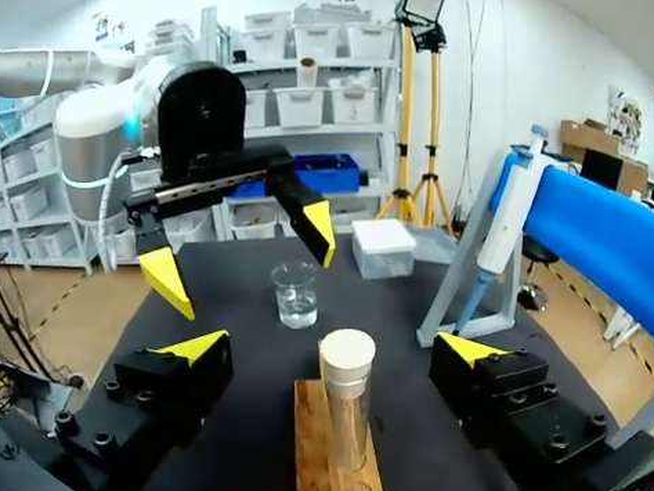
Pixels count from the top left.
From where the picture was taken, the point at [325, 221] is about 0.19 m away.
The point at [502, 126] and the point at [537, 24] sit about 1.32 m from each other.
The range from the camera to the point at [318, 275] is 0.56 m.
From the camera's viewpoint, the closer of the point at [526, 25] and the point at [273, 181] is the point at [273, 181].
